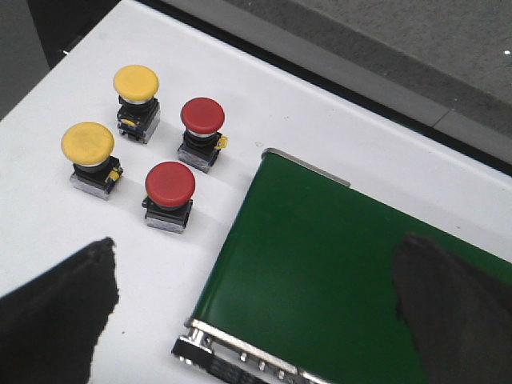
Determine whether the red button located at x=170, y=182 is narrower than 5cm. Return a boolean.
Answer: true
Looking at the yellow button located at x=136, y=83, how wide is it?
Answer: roughly 4cm
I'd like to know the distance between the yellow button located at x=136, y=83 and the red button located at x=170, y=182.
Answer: roughly 10cm
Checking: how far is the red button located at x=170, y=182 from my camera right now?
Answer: roughly 30cm
